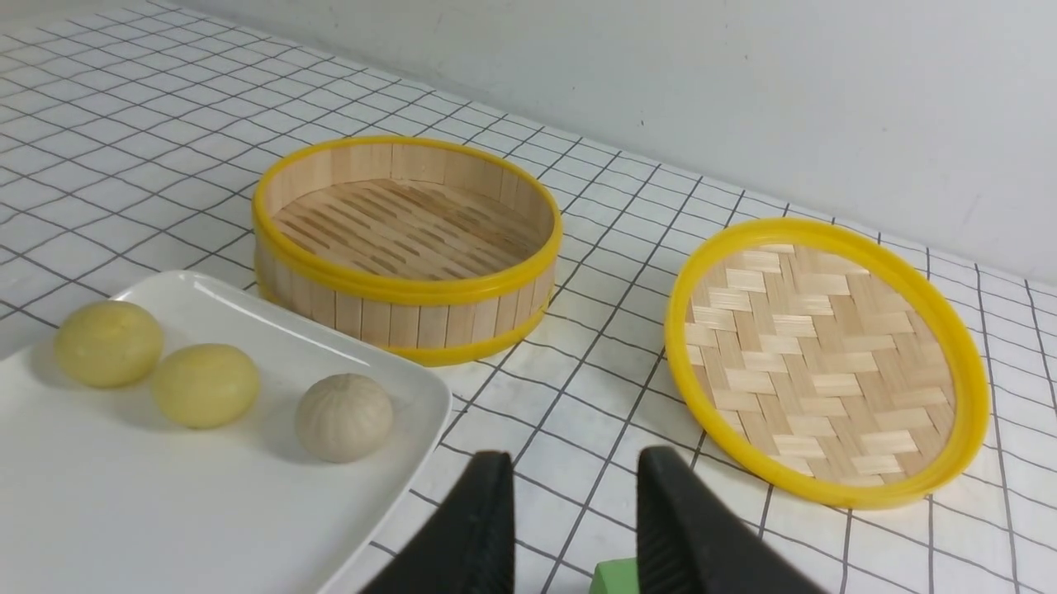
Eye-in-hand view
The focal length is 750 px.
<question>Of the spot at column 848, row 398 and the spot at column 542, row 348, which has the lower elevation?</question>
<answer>It's the spot at column 542, row 348.</answer>
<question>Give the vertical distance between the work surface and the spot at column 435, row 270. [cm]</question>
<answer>Its height is 2.4 cm.</answer>
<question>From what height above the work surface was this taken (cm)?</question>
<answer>The camera is at 33.0 cm.</answer>
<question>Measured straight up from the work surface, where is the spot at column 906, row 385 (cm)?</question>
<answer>It's 3.2 cm up.</answer>
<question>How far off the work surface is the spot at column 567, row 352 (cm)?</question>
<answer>Its height is 0.0 cm.</answer>
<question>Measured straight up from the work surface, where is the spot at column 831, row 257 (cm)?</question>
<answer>It's 6.7 cm up.</answer>
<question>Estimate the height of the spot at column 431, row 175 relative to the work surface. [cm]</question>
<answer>Its height is 3.9 cm.</answer>
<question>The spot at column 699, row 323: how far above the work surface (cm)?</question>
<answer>Its height is 3.3 cm.</answer>
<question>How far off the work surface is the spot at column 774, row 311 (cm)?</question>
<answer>Its height is 4.0 cm.</answer>
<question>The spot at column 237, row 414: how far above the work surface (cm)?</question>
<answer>Its height is 1.7 cm.</answer>
